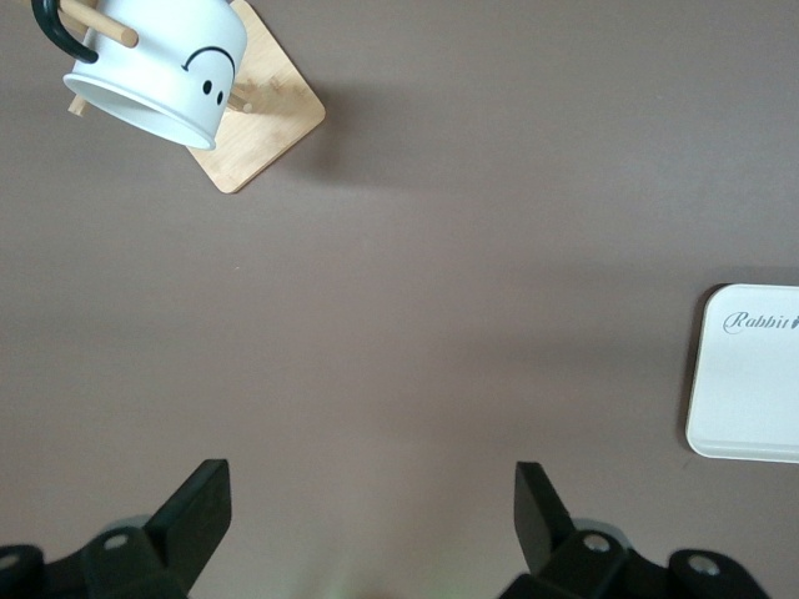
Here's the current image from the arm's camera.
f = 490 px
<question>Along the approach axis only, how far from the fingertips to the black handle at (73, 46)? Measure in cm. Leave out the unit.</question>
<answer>13</answer>
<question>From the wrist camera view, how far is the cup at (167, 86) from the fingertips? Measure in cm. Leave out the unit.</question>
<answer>27</answer>
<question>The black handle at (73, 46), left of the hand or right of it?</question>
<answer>left</answer>
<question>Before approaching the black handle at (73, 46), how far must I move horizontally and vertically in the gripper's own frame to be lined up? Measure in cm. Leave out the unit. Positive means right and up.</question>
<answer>-18, 20</answer>
